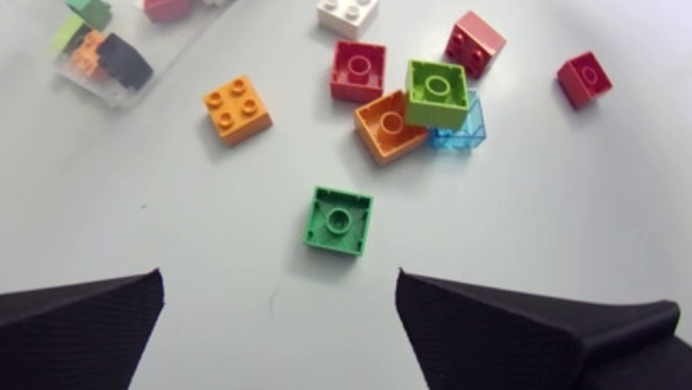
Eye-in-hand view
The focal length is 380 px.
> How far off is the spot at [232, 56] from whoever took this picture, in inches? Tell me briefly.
About 9.5 in.
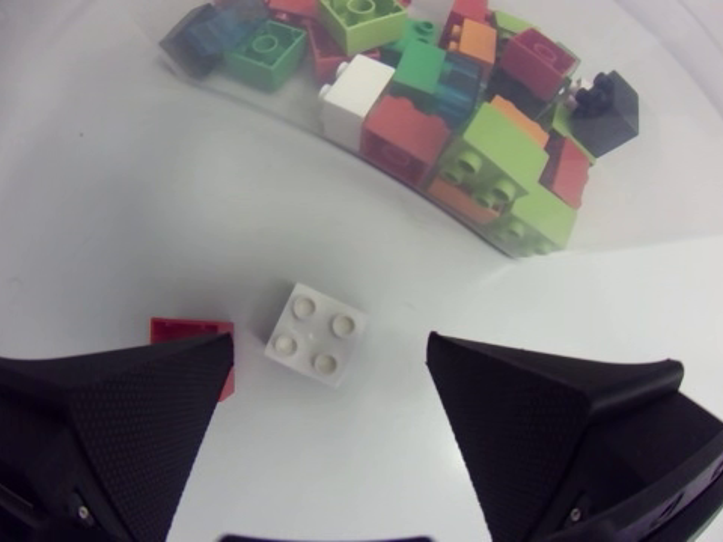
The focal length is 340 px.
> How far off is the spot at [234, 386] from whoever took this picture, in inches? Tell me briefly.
About 5.3 in.
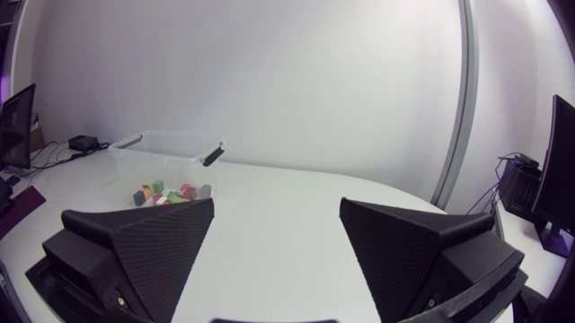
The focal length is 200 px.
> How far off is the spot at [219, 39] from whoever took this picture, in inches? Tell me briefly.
About 26.5 in.
